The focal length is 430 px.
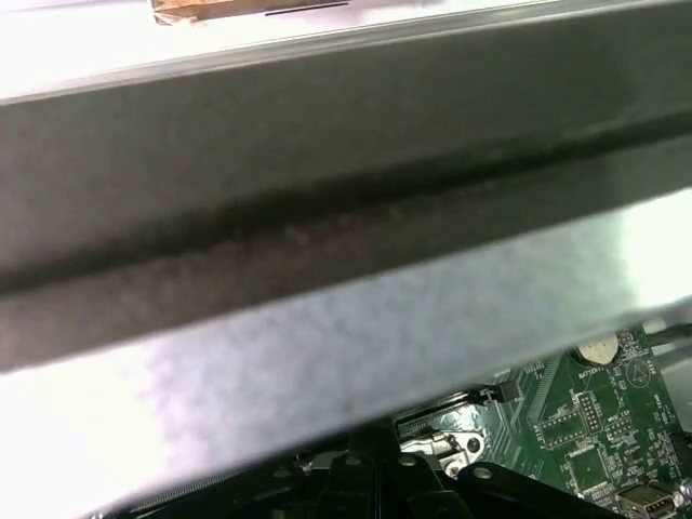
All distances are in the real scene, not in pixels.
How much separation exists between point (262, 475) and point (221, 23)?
0.20 metres

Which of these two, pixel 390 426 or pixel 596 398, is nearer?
pixel 390 426

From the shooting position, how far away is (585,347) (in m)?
0.18

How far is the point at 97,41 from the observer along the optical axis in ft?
0.65

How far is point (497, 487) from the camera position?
0.10 m

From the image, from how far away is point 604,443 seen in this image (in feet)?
0.59

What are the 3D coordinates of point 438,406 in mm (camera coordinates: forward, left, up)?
(168, -37, -55)

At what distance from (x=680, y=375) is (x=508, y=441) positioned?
0.11 metres

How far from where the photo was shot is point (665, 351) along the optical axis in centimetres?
21.2

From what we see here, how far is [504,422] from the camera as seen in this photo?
0.17m

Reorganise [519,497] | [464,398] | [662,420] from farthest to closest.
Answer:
[662,420]
[464,398]
[519,497]

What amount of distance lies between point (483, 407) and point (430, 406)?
2.2 centimetres

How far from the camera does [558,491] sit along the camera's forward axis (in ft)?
0.30

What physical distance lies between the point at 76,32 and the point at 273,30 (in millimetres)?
91

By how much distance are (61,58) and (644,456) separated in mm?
313

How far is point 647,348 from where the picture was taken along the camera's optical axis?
193 mm

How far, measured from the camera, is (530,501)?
8.9 centimetres

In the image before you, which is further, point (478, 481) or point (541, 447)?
point (541, 447)

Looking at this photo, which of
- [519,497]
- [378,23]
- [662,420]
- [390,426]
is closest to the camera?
[519,497]

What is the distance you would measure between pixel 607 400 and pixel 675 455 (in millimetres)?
39

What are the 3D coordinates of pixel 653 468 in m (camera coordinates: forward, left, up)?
(0.182, -0.133, -0.088)

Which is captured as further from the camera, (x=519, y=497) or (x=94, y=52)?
(x=94, y=52)

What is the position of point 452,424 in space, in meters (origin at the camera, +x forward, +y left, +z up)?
(0.170, -0.043, -0.064)
